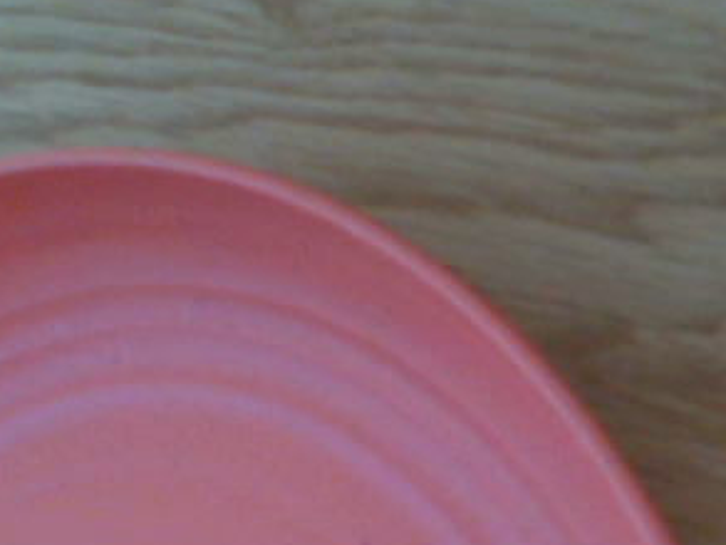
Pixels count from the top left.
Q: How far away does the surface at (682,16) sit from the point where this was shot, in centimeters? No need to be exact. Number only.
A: 20
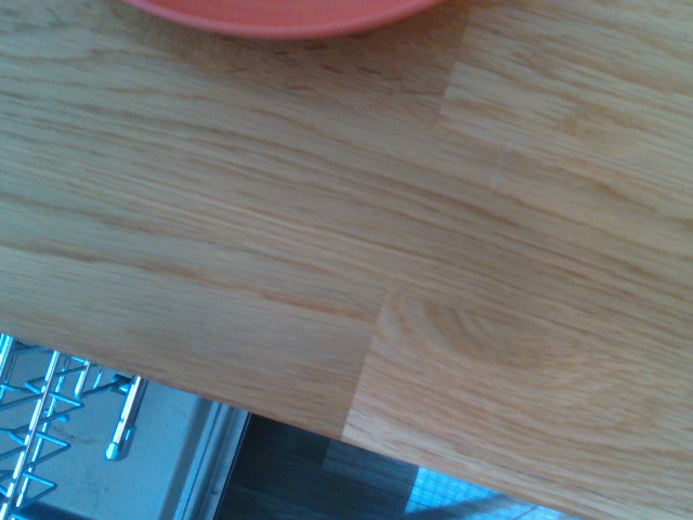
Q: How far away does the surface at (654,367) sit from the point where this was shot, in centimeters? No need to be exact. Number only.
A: 21
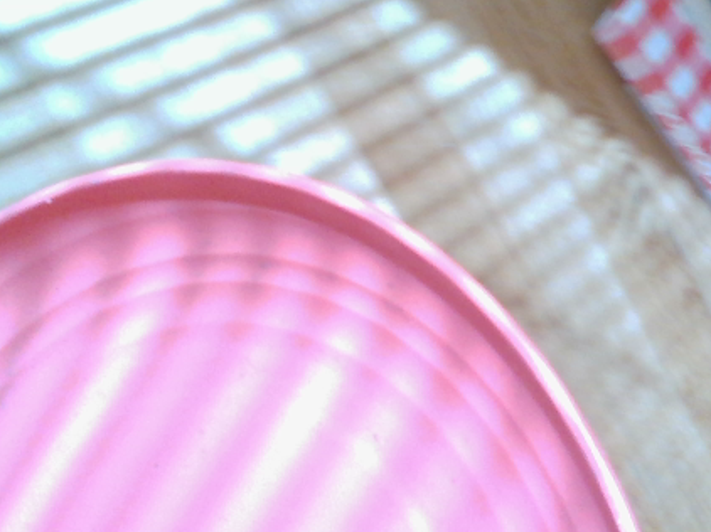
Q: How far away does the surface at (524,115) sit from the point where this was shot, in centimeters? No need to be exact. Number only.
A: 48
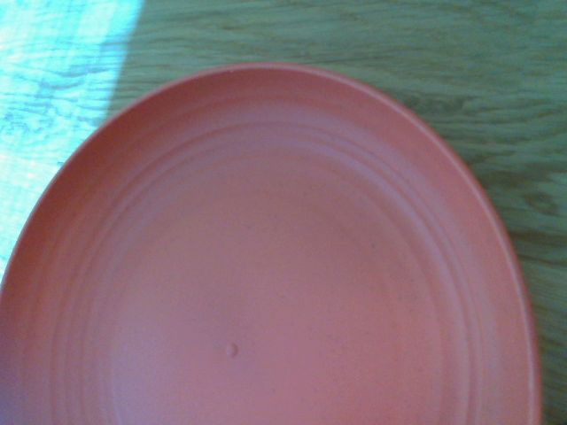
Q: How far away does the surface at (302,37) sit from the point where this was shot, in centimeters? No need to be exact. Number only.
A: 21
